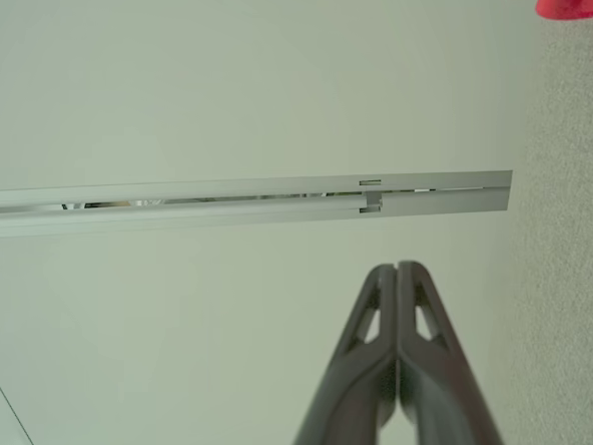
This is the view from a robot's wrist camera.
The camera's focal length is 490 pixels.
**camera distance: the surface at (x=75, y=400) less than the surface at (x=212, y=81)? Reply YES or NO.**
NO

**Depth estimate for the surface at (x=572, y=144), please. (Unit: cm) A rough figure will do. Leave out the unit.**
27

**Tell me how far into the scene the surface at (x=425, y=41) sits, measured from the camera. (Unit: cm) A rough figure will do. Leave out the unit.**
68

**Need depth of the surface at (x=481, y=285) from the camera. (Unit: cm) A rough figure will do. Leave out the unit.**
86

**What's the depth of the surface at (x=260, y=113) in this frame? (Unit: cm) A rough figure will do. Leave out the unit.**
77

**How far into the scene is the surface at (x=250, y=110), counting from the camera? (Unit: cm) A rough figure will do. Leave out the unit.**
77

**How far is the surface at (x=212, y=81) located from the surface at (x=481, y=285)? (Unit: cm) A rough figure will do. Leave out the unit.**
57

